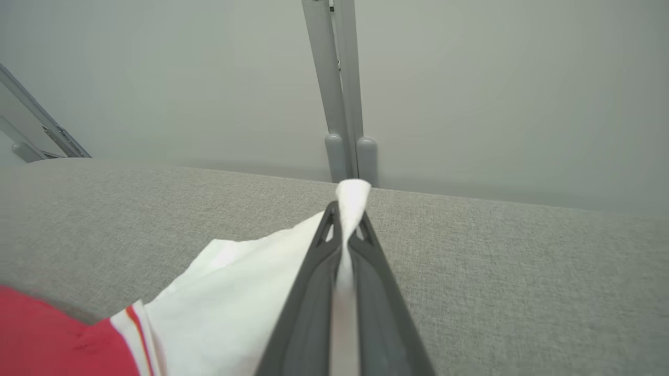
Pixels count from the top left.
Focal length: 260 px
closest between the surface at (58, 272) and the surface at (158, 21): surface at (58, 272)
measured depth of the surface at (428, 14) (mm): 327
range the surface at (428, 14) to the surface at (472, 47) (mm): 72
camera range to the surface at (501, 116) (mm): 387
